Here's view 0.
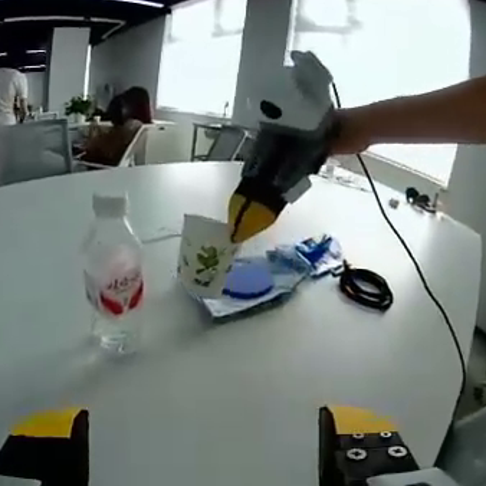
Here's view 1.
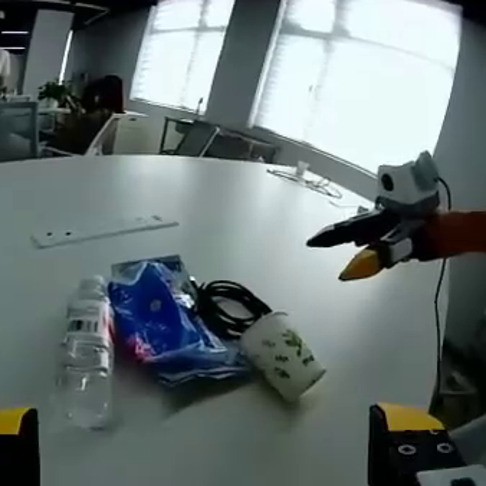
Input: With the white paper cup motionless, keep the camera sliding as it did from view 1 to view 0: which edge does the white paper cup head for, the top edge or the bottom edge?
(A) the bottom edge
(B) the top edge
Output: B
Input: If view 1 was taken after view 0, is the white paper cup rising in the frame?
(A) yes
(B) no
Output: B
